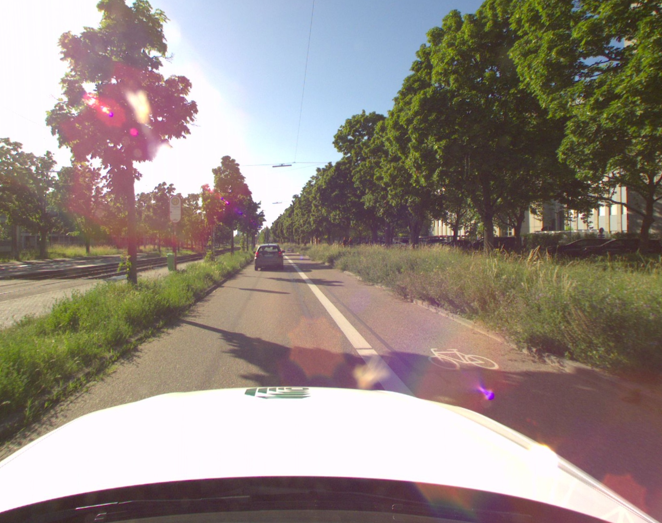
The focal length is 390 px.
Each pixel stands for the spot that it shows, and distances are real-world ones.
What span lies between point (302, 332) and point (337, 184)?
118ft

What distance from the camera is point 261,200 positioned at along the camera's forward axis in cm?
6588

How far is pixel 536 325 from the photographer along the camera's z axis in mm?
5480

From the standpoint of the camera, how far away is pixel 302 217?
2684 inches

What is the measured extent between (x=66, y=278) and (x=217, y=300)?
12447mm

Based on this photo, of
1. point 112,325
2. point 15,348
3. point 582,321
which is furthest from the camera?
point 112,325

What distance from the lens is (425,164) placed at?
20.1m

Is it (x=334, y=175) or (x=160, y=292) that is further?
(x=334, y=175)

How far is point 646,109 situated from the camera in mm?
8994

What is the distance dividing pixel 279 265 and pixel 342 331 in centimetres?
1501

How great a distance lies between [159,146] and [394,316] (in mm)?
6510

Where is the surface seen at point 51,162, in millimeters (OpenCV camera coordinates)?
(-32642, -11301, 40750)

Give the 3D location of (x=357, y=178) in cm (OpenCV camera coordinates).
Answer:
(204, -704, 3387)

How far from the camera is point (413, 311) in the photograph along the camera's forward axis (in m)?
8.89

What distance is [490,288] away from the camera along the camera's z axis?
758 cm

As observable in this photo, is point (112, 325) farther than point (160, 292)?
No

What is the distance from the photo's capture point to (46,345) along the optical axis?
154 inches

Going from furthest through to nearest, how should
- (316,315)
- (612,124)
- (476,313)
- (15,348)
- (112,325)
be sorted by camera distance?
(612,124)
(316,315)
(476,313)
(112,325)
(15,348)

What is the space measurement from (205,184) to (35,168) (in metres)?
34.8

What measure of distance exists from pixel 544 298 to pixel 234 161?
28.3 m

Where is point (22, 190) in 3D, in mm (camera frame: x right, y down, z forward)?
(-29073, -6555, 32665)

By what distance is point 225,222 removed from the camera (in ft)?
98.7
